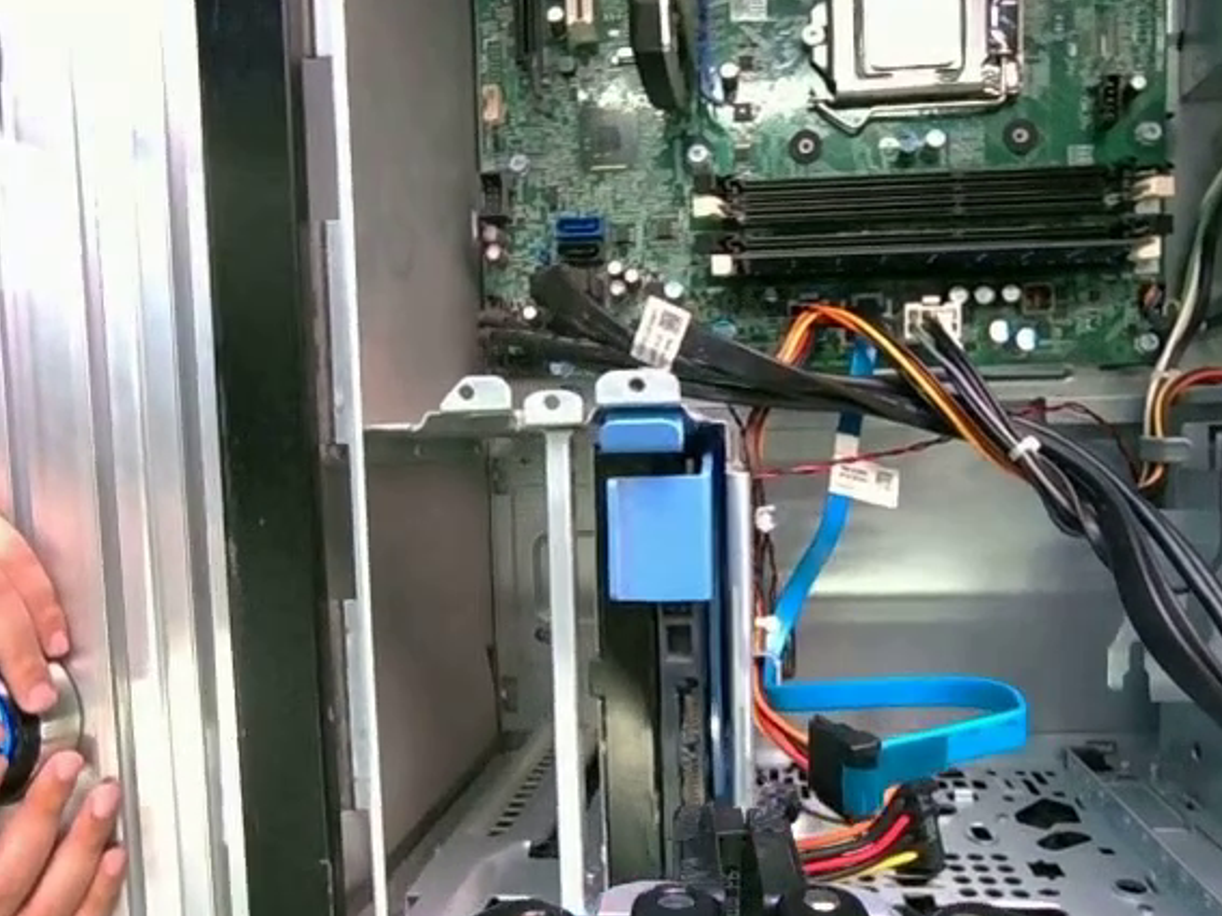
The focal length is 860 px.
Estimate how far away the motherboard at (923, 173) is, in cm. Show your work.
True size ~ 23.6 cm
Endpoints: (481, 173), (1167, 173)
Apparent size = 1167 - 481 = 686 px
Depth = focal length * true size / apparent size = 860 * 23.6 / 686 = 29.6 cm
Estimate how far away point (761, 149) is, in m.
0.30
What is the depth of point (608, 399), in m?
0.18
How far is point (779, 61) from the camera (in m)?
0.30
